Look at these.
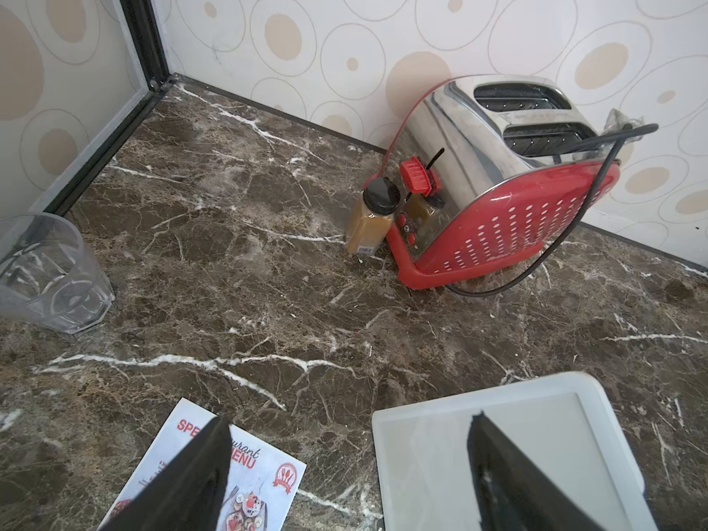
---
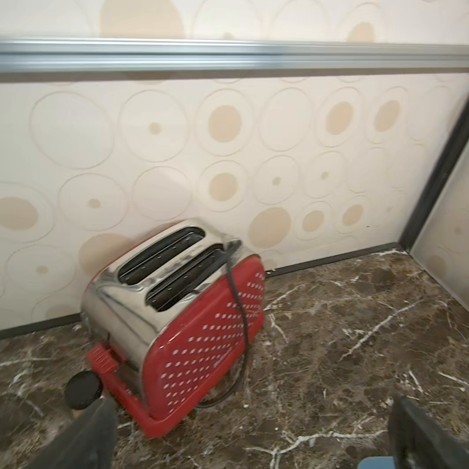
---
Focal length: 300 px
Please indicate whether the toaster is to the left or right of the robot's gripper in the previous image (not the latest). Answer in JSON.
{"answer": "right"}
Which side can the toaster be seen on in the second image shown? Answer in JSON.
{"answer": "left"}
